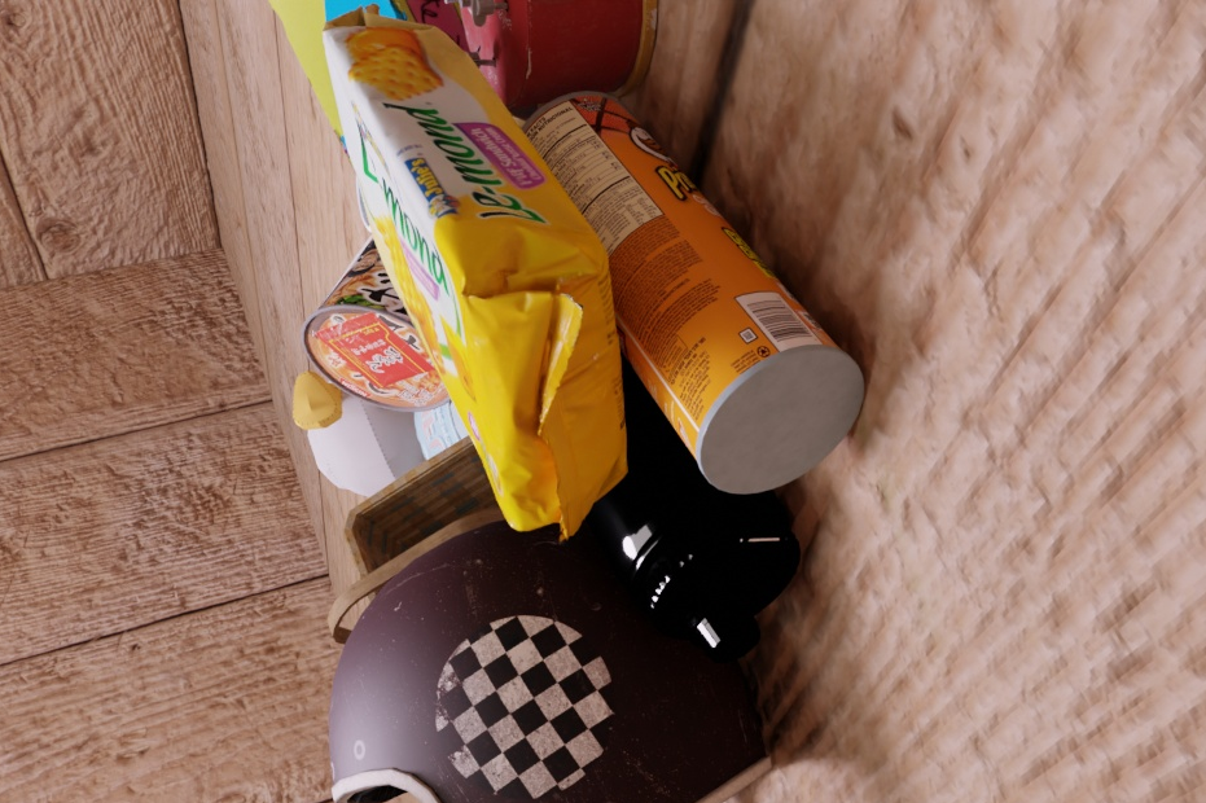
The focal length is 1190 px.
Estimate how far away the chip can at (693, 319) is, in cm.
54.1
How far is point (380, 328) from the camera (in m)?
0.868
